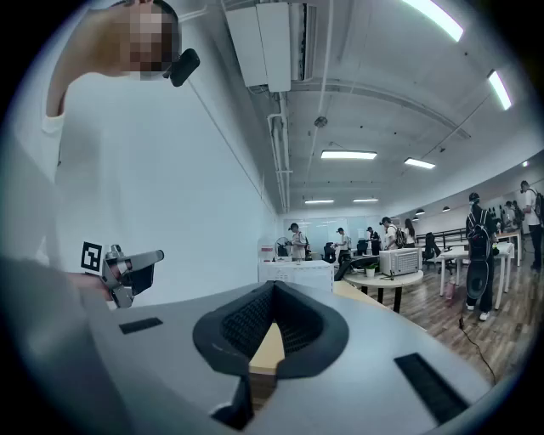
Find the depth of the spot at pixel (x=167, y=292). ~45 centimetres
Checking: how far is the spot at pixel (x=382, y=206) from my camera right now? ~479 centimetres
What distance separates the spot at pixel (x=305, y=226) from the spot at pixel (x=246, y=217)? ~385 centimetres
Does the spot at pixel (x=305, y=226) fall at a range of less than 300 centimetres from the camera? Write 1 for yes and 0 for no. 0
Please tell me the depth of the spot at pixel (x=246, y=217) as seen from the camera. ~169 centimetres
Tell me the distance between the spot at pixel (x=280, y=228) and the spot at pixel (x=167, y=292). ~483 centimetres
